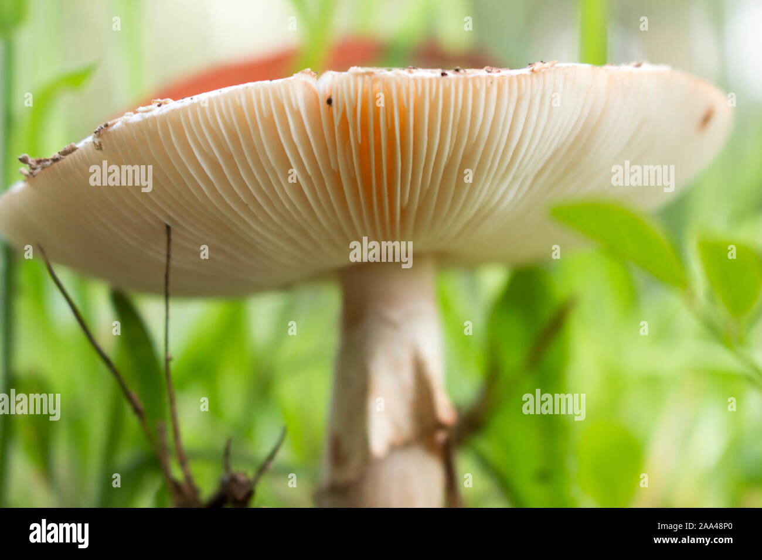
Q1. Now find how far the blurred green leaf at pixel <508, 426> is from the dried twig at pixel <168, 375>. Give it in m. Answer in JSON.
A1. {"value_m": 0.070}

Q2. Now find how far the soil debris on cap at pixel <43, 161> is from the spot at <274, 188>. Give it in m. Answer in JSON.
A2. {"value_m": 0.032}

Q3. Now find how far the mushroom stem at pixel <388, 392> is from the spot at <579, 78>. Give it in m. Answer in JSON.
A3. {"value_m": 0.067}

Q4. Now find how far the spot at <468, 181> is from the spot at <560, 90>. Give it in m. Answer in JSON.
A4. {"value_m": 0.020}

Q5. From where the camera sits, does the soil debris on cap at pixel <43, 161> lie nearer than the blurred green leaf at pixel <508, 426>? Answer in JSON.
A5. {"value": true}

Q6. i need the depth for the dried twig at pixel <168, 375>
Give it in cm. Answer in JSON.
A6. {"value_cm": 11.9}

